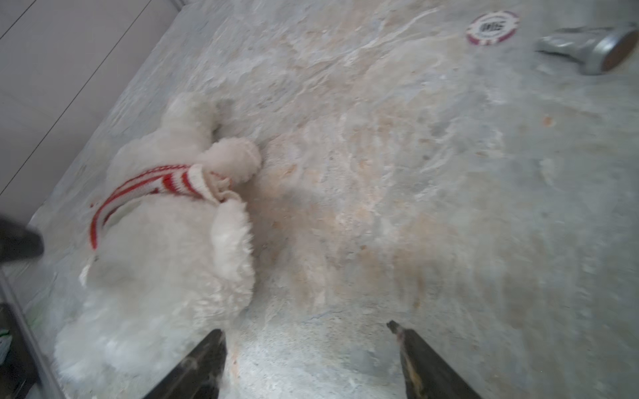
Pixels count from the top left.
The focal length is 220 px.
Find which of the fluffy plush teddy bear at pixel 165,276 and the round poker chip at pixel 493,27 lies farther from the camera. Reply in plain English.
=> The round poker chip is the farther one.
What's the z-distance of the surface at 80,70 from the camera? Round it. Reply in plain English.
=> About 53 cm from the camera.
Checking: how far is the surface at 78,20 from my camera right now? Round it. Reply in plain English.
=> The depth is 51 cm.
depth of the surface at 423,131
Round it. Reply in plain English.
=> About 21 cm from the camera.
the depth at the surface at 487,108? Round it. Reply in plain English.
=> About 19 cm from the camera.
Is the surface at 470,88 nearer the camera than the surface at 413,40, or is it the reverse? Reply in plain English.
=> Going with the surface at 470,88.
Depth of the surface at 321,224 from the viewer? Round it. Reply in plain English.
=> About 21 cm from the camera.
